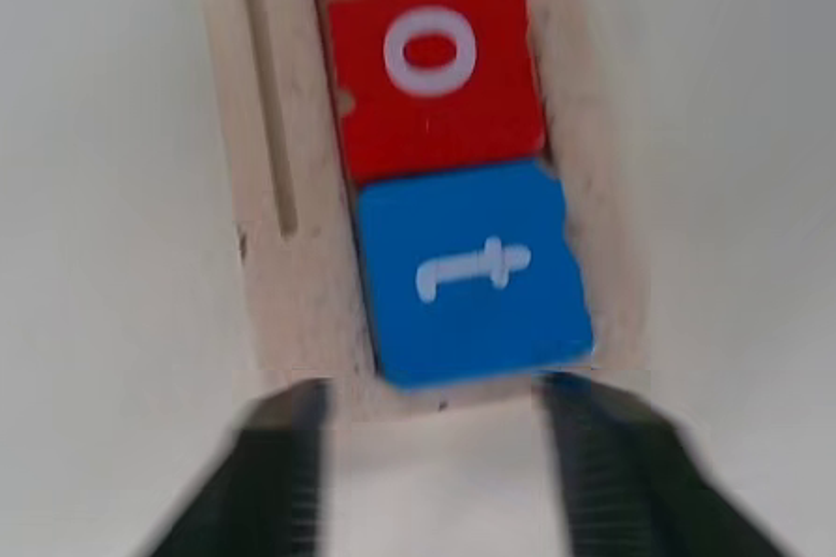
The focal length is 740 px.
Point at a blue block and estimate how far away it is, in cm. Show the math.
Location: (472, 270)
Opposite edges: (367, 290), (572, 257)
Size in pixels = √((572 - 367)² + (290 - 257)²) = 208 px
Real size ≈ 3.2 cm
Depth = focal length × real size / size in pixels = 740 × 3.2 / 208 = 11.4 cm
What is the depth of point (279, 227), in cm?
12.0
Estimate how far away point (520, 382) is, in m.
0.116
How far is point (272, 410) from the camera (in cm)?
8.6
